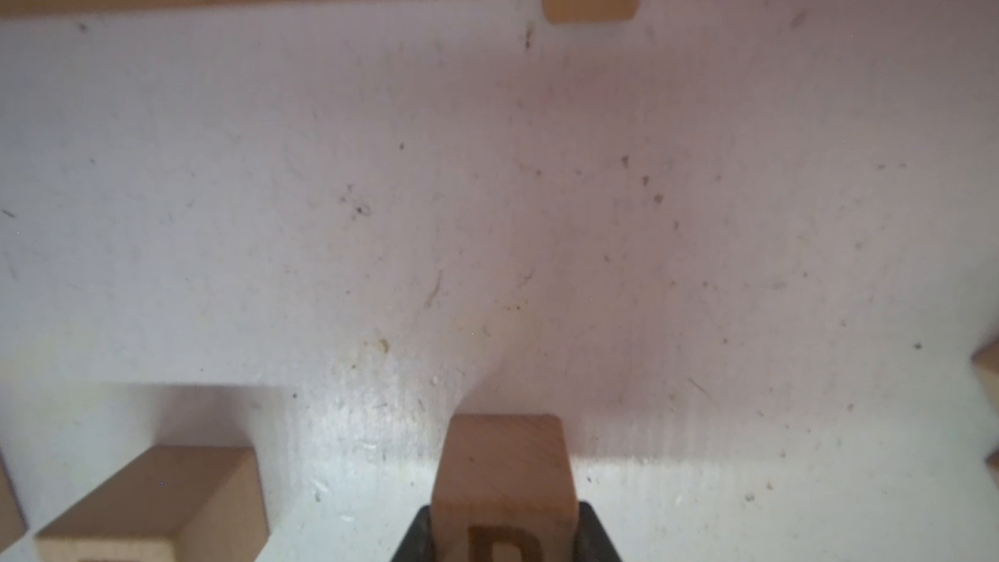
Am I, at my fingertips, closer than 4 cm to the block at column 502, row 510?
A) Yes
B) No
A
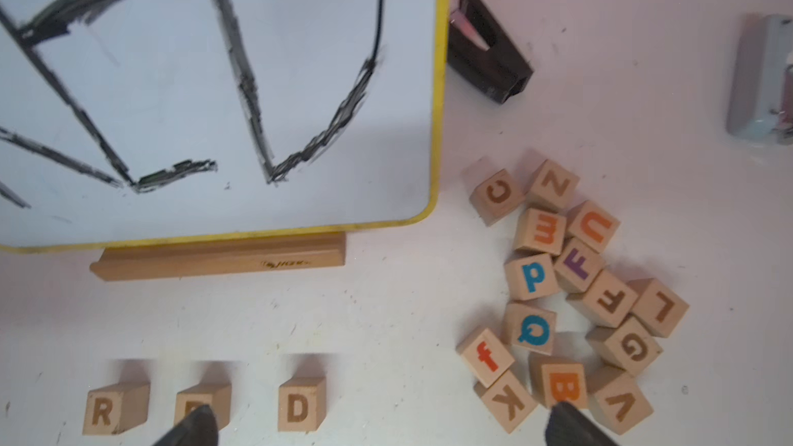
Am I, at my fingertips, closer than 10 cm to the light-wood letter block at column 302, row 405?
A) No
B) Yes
A
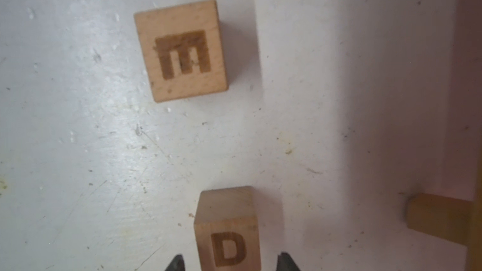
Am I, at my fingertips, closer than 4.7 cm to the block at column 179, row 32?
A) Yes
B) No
B
